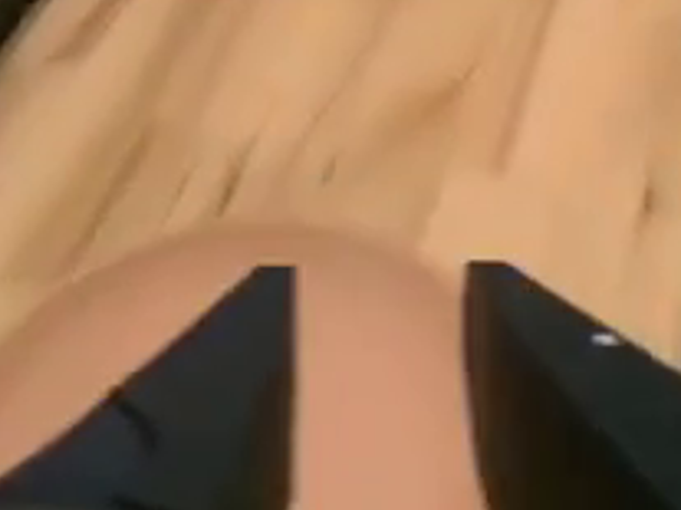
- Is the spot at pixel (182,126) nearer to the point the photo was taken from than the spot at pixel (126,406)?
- No.
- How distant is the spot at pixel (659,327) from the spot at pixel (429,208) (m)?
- 0.091 m.
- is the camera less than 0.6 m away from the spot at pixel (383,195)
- Yes.
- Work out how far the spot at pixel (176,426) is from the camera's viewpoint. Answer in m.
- 0.072 m.
